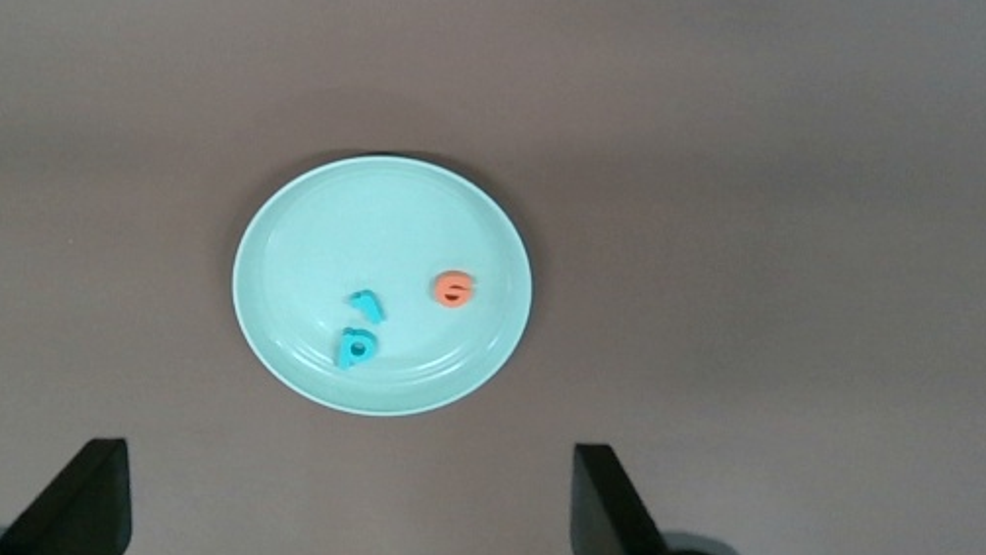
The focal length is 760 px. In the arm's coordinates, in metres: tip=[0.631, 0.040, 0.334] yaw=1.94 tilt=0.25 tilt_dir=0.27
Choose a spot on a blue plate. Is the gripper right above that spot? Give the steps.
Blue plate: at (367, 222)
Spot straight below the gripper: (398, 88)
Gap right in the picture: about -0.021 m
Gap up in the picture: about -0.091 m
Picture right, in the arm's axes = (cos(yaw), sin(yaw)) = (cos(1.94), sin(1.94)) = (-0.361, 0.933)
Picture up, in the arm's axes = (-sin(yaw), cos(yaw)) = (-0.933, -0.361)
Move = gap right * picture right + gap up * picture up = -0.021 * (-0.361, 0.933) + (-0.091) * (-0.933, -0.361) = (0.092, 0.013) m
New position = tip + move = (0.631, 0.040) + (0.092, 0.013) = (0.723, 0.053) m
Distance to move = sqrt(0.092^2 + 0.013^2) = 0.093 m
Lined up (within 0.02 m)? 0.093 >= 0.02, so no
